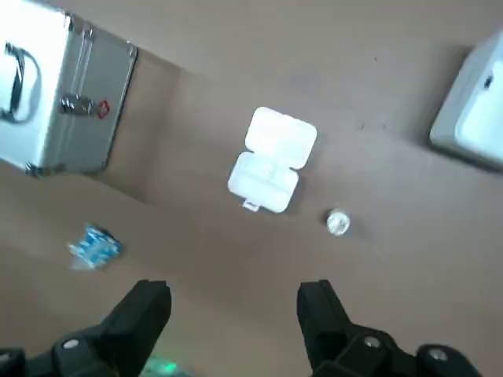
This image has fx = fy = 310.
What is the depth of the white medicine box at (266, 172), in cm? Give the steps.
Real size ≈ 16.6 cm
Endpoints: (252, 210), (288, 116)
Size in pixels = sqrt((288 - 252)^2 + (210 - 116)^2) = 101 px
Distance = focal length * real size / size in pixels = 310 * 16.6 / 101 = 51.0 cm
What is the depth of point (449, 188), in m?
0.468
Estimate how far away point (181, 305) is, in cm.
61.5
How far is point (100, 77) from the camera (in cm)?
49.6
